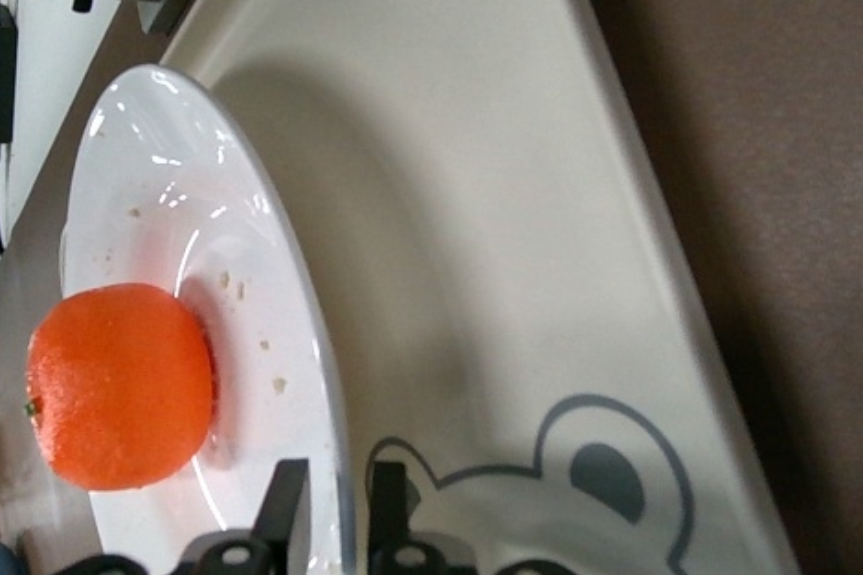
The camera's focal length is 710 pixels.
(1) check: width of the orange < 0.029 m?
Solution: no
